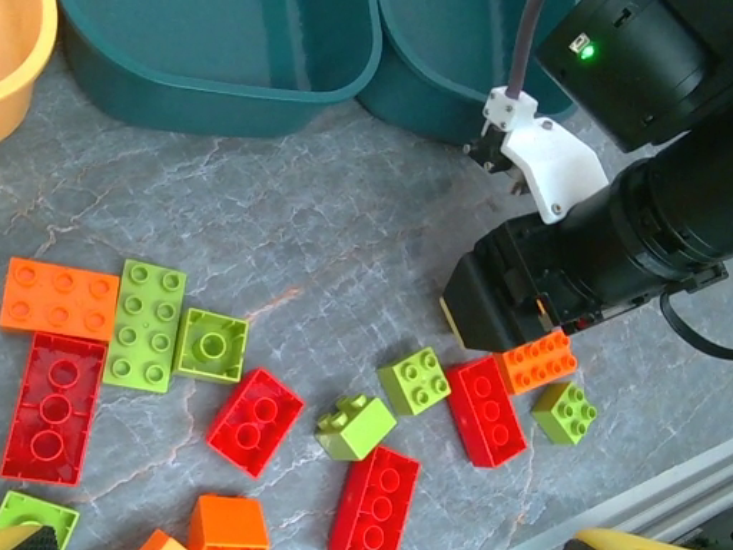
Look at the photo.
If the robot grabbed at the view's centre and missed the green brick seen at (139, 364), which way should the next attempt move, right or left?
Left.
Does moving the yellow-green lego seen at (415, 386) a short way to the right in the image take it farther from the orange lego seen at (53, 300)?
Yes.
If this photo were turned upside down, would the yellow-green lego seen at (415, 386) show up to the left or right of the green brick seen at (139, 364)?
Left.
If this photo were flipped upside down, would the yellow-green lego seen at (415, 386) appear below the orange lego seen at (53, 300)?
No.
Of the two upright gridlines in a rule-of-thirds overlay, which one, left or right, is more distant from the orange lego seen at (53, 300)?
Right.
